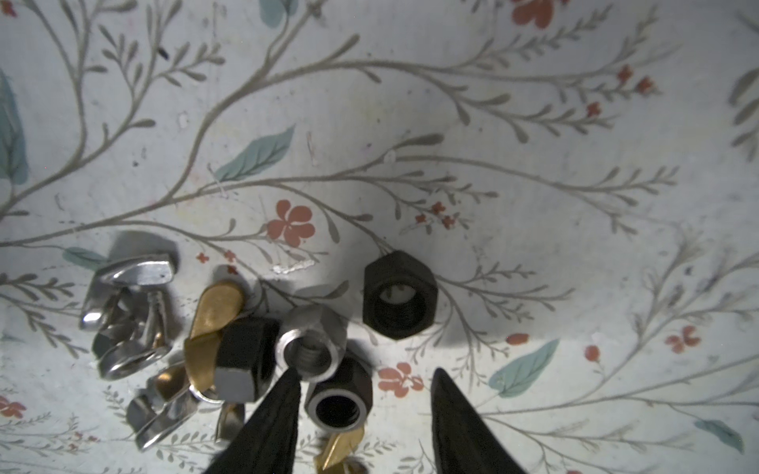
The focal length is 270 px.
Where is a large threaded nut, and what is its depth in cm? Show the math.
Pixel: (338, 399)
Edge pixels: (326, 380), (362, 424)
Apparent span = √((362 − 326)² + (424 − 380)²) = 57 px
Physical span ≈ 2.2 cm
Depth = focal length × physical span / apparent span = 270 × 2.2 / 57 = 10.4 cm
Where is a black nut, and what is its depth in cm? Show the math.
Pixel: (417, 301)
Edge pixels: (364, 294), (437, 296)
Apparent span = √((437 − 364)² + (296 − 294)²) = 73 px
Physical span ≈ 2.3 cm
Depth = focal length × physical span / apparent span = 270 × 2.3 / 73 = 8.5 cm
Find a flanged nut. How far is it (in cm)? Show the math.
Pixel: (312, 339)
Edge pixels: (279, 334), (344, 351)
Apparent span = √((344 − 279)² + (351 − 334)²) = 67 px
Physical span ≈ 2.3 cm
Depth = focal length × physical span / apparent span = 270 × 2.3 / 67 = 9.3 cm
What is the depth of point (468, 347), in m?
0.105
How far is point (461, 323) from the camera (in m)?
0.101
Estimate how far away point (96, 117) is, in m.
0.080
